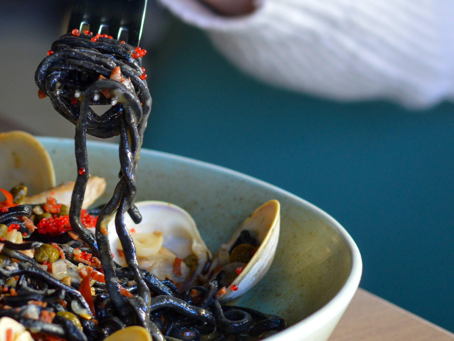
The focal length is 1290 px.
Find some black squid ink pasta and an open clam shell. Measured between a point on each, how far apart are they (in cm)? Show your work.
Black squid ink pasta: at (9, 275), depth ≈ 41.3 cm
Open clam shell: at (258, 257), depth ≈ 42.6 cm
Offset in the image plane ≈ 8.2 cm
Depth offset = 42.6 − 41.3 = 1.3 cm
Straight-line distance = √(offset in the image plane² + depth offset²) = √(8.2² + 1.3²) = 8.3 cm
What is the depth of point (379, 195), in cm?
80.8
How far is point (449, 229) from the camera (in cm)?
76.7
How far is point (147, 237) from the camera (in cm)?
45.2
